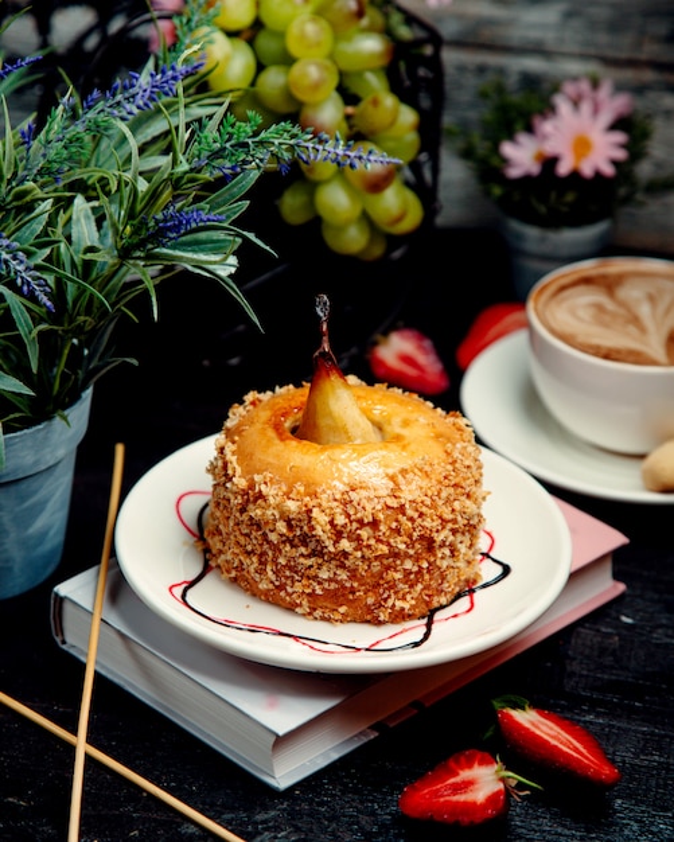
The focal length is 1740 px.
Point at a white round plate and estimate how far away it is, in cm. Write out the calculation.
Location: (346, 643)
Edges: (120, 566), (560, 587)
Apparent size = sqrt((560 - 120)^2 + (587 - 566)^2) = 441 px
Physical size ≈ 16.5 cm
Depth = focal length * physical size / apparent size = 1740 * 16.5 / 441 = 65.1 cm
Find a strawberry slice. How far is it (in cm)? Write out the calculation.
Location: (460, 790)
Edges: (398, 805), (534, 784)
Apparent size = sqrt((534 - 398)^2 + (805 - 784)^2) = 138 px
Physical size ≈ 4.7 cm
Depth = focal length * physical size / apparent size = 1740 * 4.7 / 138 = 59.3 cm
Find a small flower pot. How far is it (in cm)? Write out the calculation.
Location: (549, 249)
Edges: (511, 260), (611, 230)
Apparent size = sqrt((611 - 511)^2 + (260 - 230)^2) = 104 px
Physical size ≈ 5.7 cm
Depth = focal length * physical size / apparent size = 1740 * 5.7 / 104 = 95.4 cm
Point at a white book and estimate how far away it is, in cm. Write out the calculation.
Location: (289, 698)
Edges: (67, 650), (620, 589)
Apparent size = sqrt((620 - 67)^2 + (650 - 589)^2) = 556 px
Physical size ≈ 20.4 cm
Depth = focal length * physical size / apparent size = 1740 * 20.4 / 556 = 63.8 cm
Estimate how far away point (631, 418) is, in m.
0.797
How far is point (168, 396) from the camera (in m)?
0.862
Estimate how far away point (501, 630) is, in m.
0.621
